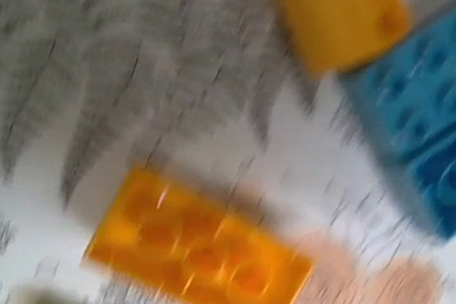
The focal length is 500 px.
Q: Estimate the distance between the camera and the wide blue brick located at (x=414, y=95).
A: 15.8 cm
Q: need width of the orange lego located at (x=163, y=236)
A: 3.1 cm
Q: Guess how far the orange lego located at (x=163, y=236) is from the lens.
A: 14.7 cm
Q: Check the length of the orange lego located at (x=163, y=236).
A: 6.2 cm
